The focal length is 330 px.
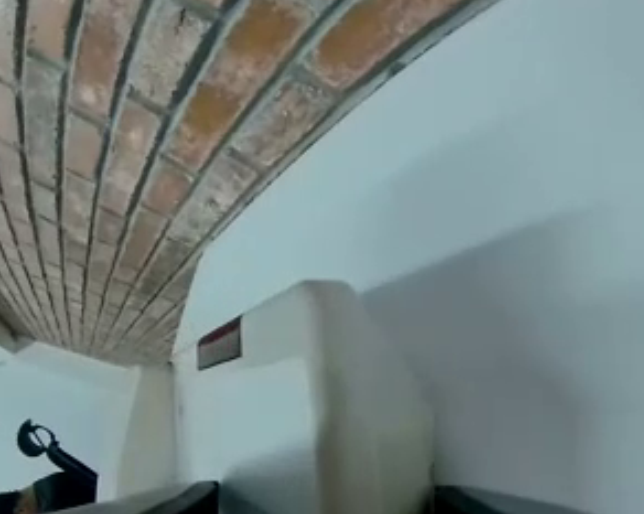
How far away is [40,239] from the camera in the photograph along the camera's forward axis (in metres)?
0.57

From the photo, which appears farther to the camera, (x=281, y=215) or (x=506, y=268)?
(x=281, y=215)

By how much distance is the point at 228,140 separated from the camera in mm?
339

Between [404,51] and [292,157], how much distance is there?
15.5 cm

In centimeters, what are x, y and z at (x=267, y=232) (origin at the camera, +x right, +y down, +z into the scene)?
(-5.5, -2.5, 34.1)

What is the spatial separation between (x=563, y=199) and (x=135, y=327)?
1.24 metres

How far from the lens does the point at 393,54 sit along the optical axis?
0.24 metres

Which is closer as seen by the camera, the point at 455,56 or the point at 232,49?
the point at 455,56

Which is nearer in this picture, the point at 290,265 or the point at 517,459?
the point at 517,459

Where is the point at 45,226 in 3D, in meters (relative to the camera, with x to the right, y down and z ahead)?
(-0.510, -0.075, 0.523)

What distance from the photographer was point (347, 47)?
24.3cm

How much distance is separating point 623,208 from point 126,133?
16.49 inches

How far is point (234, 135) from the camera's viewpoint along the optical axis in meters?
0.33

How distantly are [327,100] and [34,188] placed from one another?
0.47 m

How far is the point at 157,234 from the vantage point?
20.39 inches

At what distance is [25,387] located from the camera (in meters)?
1.69

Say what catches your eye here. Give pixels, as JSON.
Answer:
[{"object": "telephone", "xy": [318, 473]}]

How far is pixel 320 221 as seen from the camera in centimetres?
25.9
